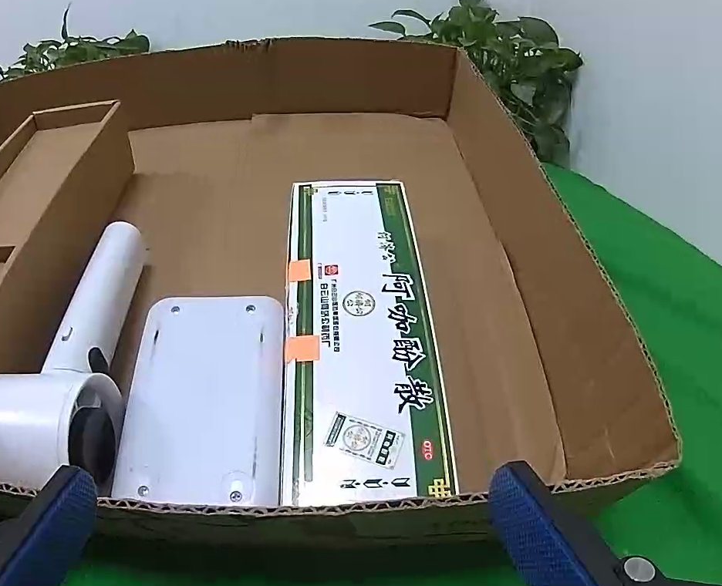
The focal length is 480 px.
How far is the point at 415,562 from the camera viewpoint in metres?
0.19

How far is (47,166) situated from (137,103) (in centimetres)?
16.1

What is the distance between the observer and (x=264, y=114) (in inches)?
16.94

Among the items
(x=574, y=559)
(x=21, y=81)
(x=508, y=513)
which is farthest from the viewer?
(x=21, y=81)

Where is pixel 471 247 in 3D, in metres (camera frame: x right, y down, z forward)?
(0.080, -0.033, 0.330)

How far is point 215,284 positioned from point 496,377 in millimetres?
178

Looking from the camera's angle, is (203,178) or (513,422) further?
(203,178)

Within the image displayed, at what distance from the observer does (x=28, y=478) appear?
136 mm

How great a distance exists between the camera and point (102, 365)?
0.20 metres

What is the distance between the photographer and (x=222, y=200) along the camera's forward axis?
0.34 metres

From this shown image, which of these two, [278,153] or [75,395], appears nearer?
[75,395]

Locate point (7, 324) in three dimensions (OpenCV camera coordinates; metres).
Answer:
(-0.175, 0.013, 0.185)

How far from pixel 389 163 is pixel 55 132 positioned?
0.28m

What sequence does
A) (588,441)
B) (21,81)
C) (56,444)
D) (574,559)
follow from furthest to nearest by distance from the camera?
(21,81), (588,441), (56,444), (574,559)

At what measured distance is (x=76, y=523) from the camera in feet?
0.26

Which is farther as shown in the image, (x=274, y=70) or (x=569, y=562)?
(x=274, y=70)

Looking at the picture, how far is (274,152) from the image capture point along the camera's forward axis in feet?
1.27

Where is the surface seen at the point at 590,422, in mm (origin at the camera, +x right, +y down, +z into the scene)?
(119, 63, 213)

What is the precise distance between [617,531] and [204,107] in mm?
474

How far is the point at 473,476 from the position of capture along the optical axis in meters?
0.22

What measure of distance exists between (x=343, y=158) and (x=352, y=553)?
0.30m

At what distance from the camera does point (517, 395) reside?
0.831ft

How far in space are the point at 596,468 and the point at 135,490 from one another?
212 millimetres
